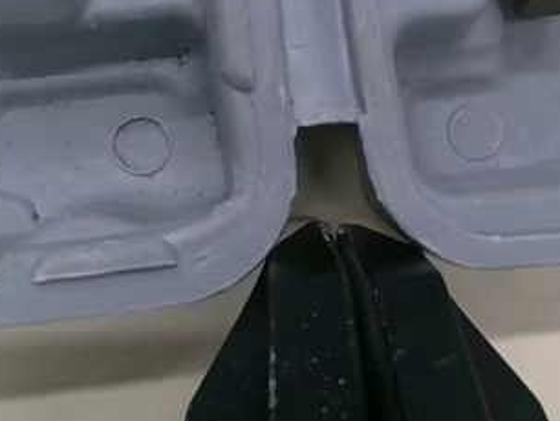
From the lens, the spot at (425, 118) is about 4 inches away.
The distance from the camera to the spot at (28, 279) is 3 inches.
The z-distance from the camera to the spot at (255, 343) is 3 inches.
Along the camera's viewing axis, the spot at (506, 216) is 3 inches out.
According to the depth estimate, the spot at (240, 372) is 3 inches from the camera.
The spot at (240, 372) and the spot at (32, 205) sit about 2 inches from each other.
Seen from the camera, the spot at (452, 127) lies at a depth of 4 inches.
